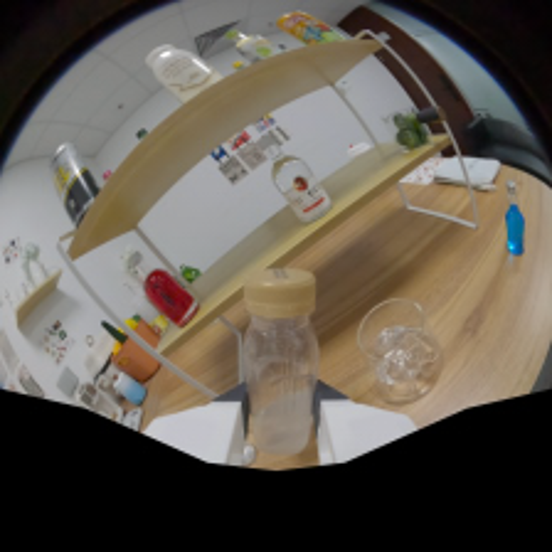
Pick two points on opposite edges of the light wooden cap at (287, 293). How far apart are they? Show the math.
Actual span ≈ 2.9 cm
Edge pixels: (245, 293), (314, 293)
Span in the image = 314 − 245 = 69 px
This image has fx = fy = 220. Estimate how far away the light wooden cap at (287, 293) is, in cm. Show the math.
Distance = focal length × actual span / span in the image = 220 × 2.9 / 69 = 9.2 cm
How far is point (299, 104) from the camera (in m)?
1.583
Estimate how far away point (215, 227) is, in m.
1.953
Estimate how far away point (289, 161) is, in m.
0.181
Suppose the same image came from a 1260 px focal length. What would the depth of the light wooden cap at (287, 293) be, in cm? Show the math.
Distance = focal length × actual span / span in the image = 1260 × 2.9 / 69 = 53.0 cm
